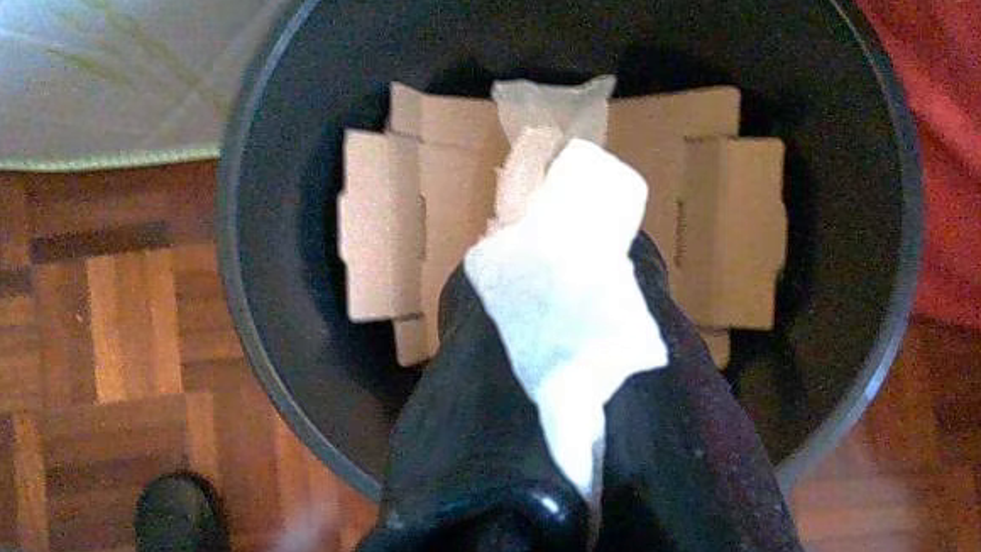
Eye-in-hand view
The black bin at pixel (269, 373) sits 27.8 centimetres from the camera.
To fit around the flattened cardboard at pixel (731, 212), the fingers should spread 5.8 centimetres.
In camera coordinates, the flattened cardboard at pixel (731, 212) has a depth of 35.0 centimetres.
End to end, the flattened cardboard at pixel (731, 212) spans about 9.7 centimetres.
